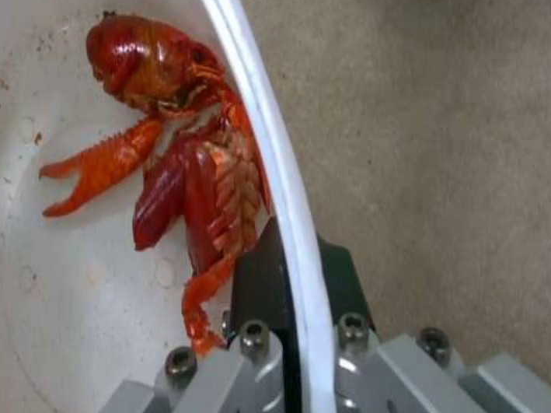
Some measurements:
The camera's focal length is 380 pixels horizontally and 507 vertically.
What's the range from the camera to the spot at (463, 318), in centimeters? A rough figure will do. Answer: approx. 67 cm
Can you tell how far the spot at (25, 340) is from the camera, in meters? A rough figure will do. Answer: approx. 0.20 m
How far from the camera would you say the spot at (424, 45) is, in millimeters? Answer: approx. 644 mm
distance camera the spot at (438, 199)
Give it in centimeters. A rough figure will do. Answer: approx. 66 cm
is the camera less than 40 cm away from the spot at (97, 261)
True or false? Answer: true
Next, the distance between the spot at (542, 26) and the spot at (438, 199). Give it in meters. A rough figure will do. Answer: approx. 0.24 m
